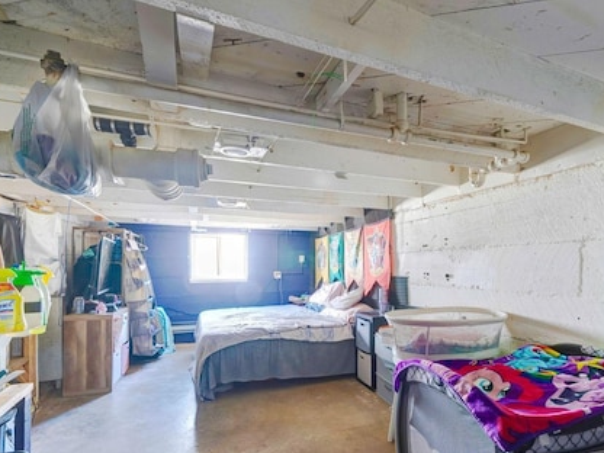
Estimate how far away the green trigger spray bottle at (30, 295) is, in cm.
160.6
